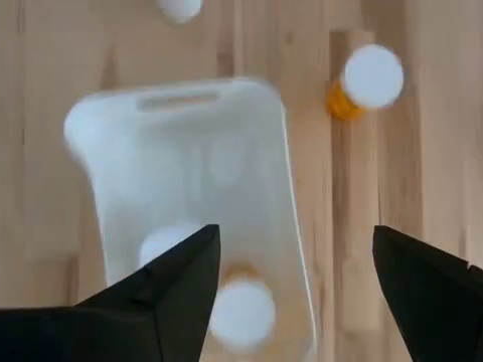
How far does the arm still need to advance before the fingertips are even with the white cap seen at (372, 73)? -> The white cap seen at (372, 73) is 15.0cm ahead.
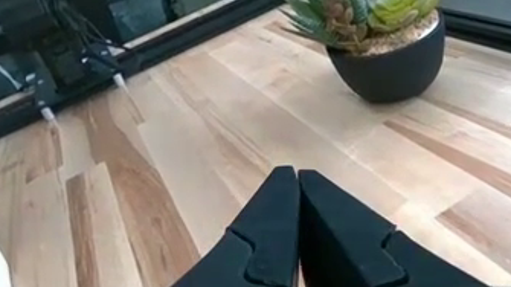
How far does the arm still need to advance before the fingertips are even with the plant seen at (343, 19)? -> The plant seen at (343, 19) is 30.6cm ahead.
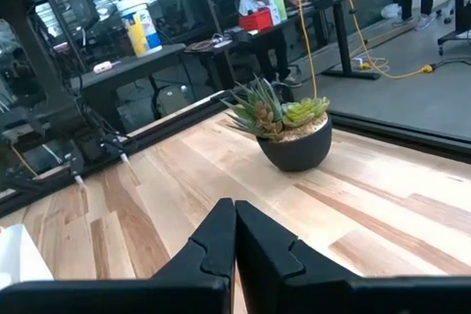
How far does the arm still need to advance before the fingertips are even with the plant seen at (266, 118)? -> The plant seen at (266, 118) is 30.5cm ahead.
